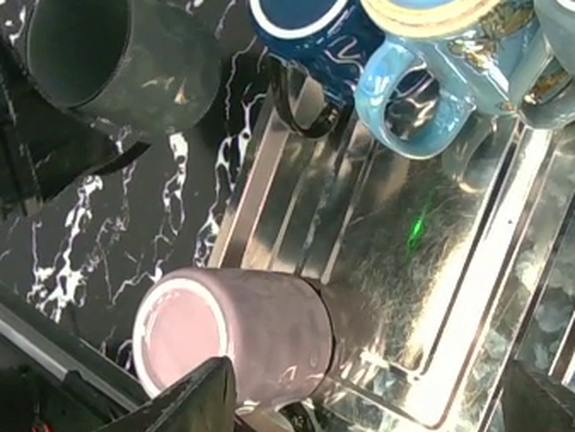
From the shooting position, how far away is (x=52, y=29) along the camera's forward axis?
428 millimetres

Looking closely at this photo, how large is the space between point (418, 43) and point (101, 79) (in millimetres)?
223

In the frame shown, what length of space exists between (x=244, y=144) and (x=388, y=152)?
114 millimetres

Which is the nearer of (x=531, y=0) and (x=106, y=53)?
(x=531, y=0)

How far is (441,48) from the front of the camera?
0.957 feet

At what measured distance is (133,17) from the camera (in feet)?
1.290

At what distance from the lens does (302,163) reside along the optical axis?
450mm

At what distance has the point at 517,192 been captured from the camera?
1.186 feet

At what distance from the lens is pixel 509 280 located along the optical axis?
356 mm

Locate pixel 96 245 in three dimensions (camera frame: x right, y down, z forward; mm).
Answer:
(-150, 24, 556)

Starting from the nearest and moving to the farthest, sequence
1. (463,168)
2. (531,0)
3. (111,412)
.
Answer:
(531,0) → (463,168) → (111,412)

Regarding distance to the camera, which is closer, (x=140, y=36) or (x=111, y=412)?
(x=140, y=36)

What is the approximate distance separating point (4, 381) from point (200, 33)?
30.9 cm

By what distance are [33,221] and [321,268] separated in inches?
11.77

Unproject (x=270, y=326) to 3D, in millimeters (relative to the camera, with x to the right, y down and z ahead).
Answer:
(-9, 62, 370)

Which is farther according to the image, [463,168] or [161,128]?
[161,128]

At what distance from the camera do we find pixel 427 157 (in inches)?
15.63

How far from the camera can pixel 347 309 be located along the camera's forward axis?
413 millimetres

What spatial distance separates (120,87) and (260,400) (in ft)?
0.639

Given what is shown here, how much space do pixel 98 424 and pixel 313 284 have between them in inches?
8.32

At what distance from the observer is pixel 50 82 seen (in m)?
0.415

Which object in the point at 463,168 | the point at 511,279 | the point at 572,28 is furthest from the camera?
the point at 463,168

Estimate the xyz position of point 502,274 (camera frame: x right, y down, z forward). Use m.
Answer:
(0.119, 0.032, 0.359)
